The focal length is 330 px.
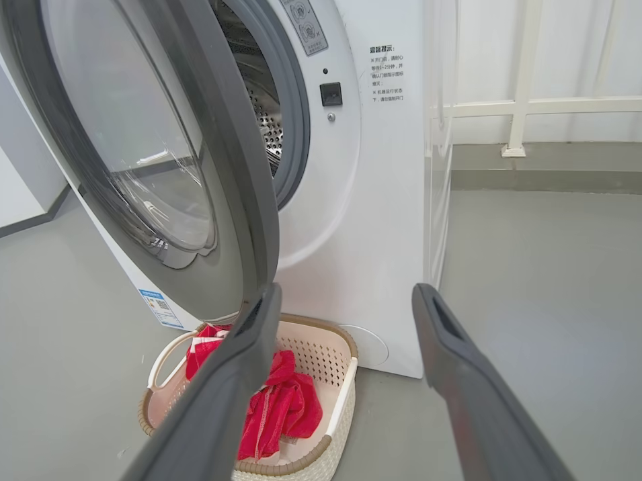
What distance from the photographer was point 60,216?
1716 millimetres

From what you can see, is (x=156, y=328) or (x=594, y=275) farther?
(x=156, y=328)

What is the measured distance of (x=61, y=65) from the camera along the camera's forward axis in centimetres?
45.7

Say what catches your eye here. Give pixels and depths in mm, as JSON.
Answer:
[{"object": "door", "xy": [228, 165], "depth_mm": 219}, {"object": "white railing", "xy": [579, 105], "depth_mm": 1070}]

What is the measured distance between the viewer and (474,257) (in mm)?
853

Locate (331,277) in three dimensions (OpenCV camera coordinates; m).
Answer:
(0.015, 0.055, 0.490)

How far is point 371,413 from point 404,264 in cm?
29.5

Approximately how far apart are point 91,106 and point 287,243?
1.109ft

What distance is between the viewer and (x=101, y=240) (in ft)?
4.49

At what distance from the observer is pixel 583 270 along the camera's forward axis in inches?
29.21

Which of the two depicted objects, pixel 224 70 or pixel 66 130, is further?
pixel 66 130

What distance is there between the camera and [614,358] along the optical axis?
1.781ft

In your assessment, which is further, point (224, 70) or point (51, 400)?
point (51, 400)

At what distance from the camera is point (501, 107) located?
1167 millimetres

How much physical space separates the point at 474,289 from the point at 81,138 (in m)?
0.81

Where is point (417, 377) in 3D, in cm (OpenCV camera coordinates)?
(17.0, 24.3, 55.6)

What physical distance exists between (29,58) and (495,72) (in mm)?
1294

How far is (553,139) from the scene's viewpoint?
1.28 meters
